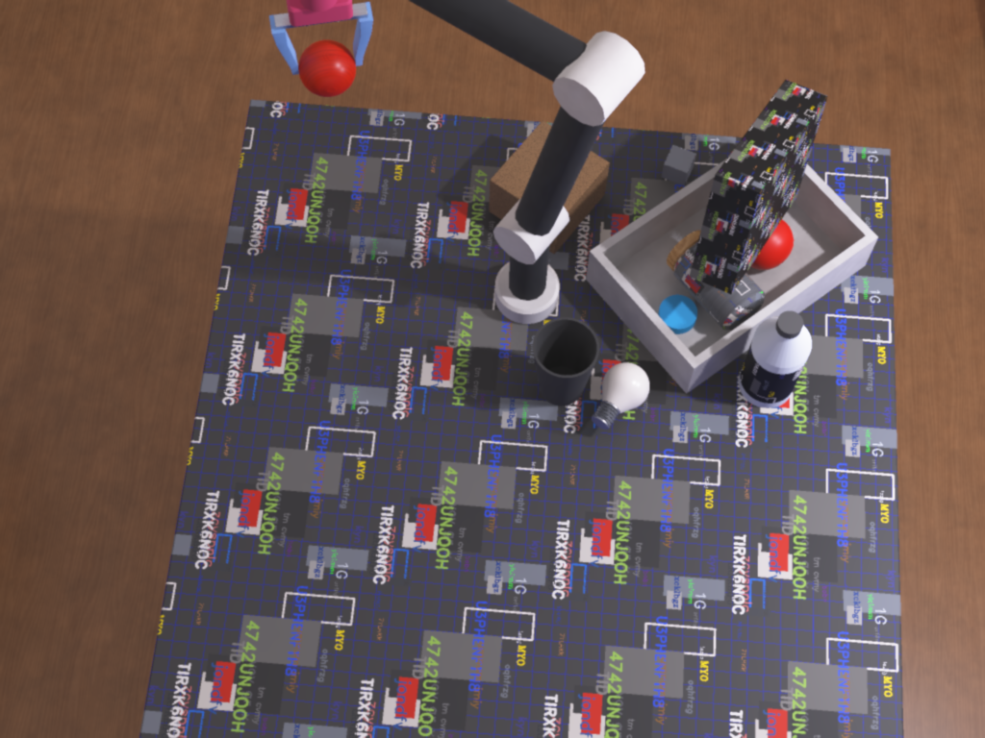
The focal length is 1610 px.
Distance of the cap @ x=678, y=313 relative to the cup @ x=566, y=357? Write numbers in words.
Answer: Sixteen centimetres
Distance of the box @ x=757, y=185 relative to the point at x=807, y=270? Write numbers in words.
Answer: Twenty-nine centimetres
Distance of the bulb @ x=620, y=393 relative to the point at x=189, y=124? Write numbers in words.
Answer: One hundred forty-nine centimetres
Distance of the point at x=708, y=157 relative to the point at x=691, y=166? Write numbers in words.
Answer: Five centimetres
